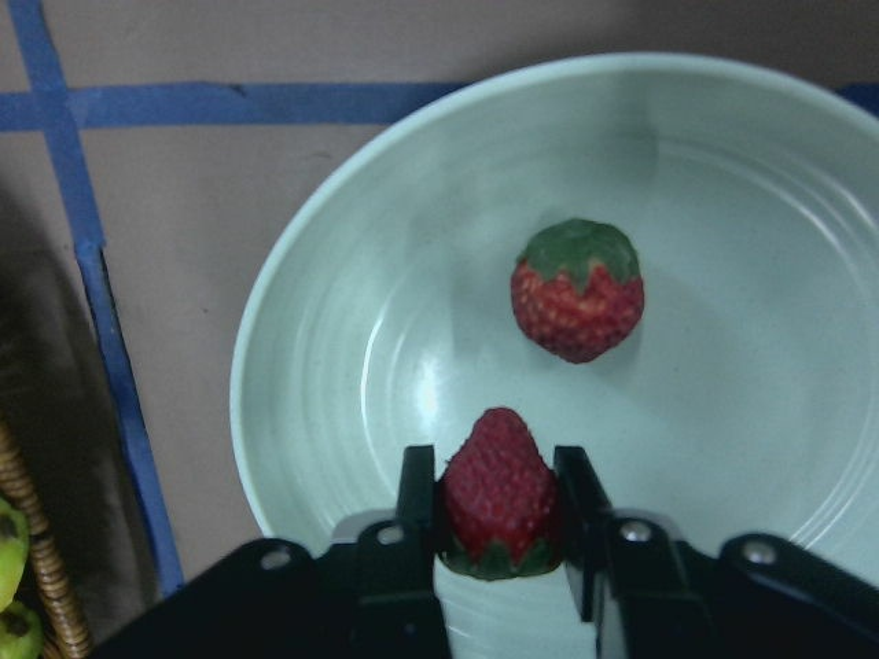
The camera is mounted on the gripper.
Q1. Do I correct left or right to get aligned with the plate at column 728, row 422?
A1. Right.

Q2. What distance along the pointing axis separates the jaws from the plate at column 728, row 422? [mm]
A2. Roughly 24mm.

